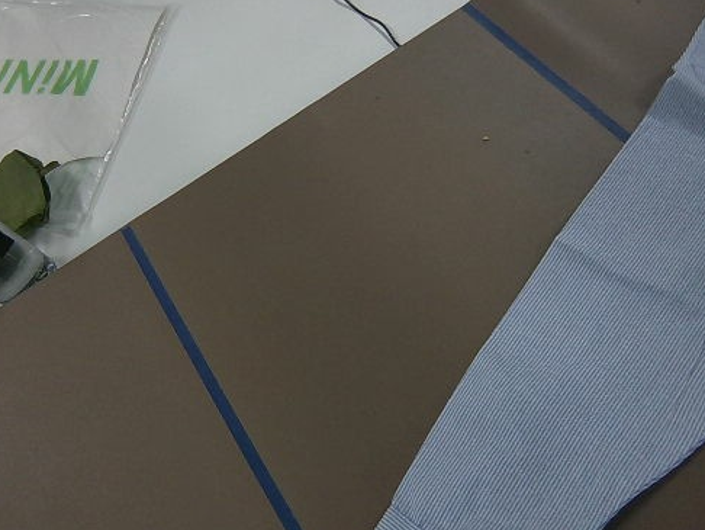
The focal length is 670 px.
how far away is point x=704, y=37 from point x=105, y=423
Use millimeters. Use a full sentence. In the real scene, point x=105, y=423 and point x=704, y=37 are separated by 615 millimeters, point to point.
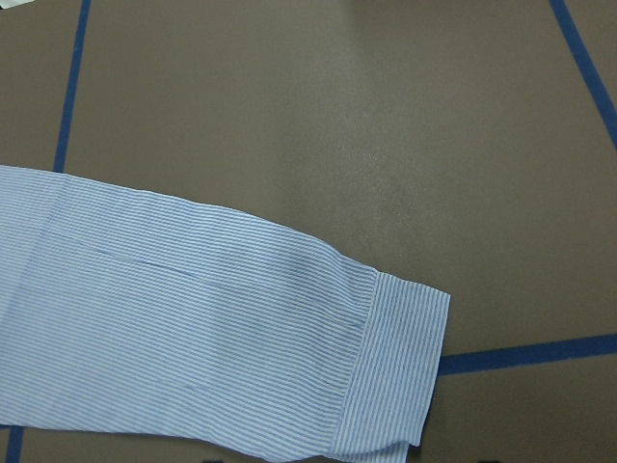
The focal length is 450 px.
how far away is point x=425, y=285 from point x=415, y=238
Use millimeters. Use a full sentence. In the real scene, point x=415, y=238 and point x=425, y=285 are separated by 30 millimeters, point to point.
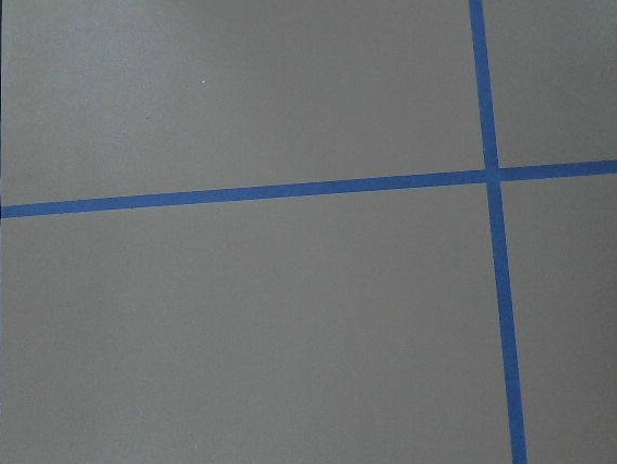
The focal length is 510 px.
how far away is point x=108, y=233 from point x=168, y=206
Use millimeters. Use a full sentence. In the real scene, point x=168, y=206 and point x=108, y=233 are separated by 53 millimeters, point to point.
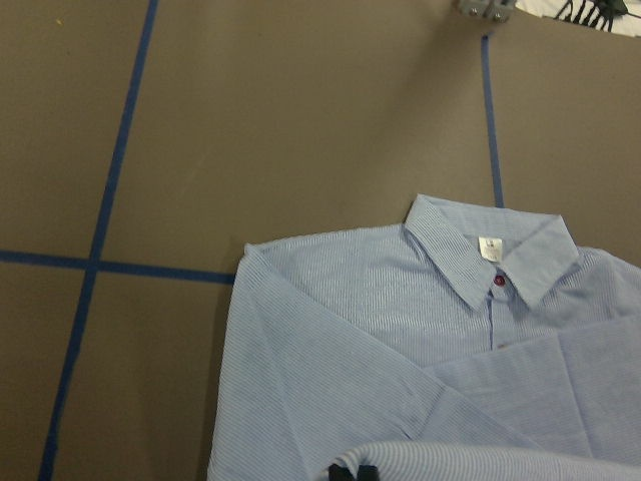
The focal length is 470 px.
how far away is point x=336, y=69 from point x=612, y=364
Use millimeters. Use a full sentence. In the real scene, point x=612, y=364 and point x=336, y=69 are separated by 422 millimeters, point to point.
